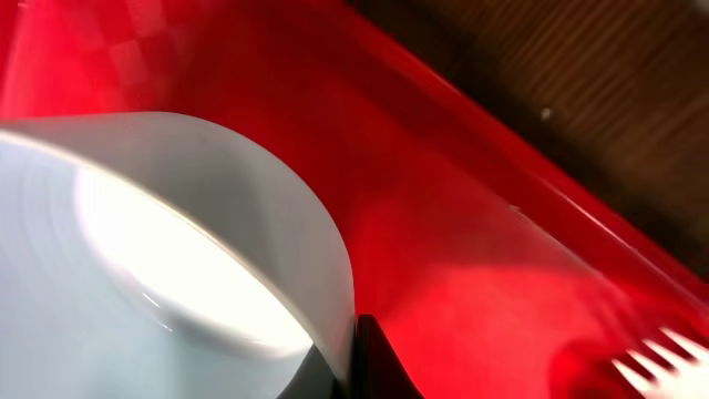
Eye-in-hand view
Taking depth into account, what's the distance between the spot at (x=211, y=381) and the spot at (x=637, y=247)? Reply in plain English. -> The Euclidean distance from the spot at (x=211, y=381) to the spot at (x=637, y=247) measures 14.3 centimeters.
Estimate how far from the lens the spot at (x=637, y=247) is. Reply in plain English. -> The range from the camera to the spot at (x=637, y=247) is 10.0 centimeters.
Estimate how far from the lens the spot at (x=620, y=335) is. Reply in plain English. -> The spot at (x=620, y=335) appears at a camera distance of 11.1 centimeters.
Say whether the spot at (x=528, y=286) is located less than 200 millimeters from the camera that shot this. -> yep
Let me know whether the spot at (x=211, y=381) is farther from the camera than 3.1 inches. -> yep
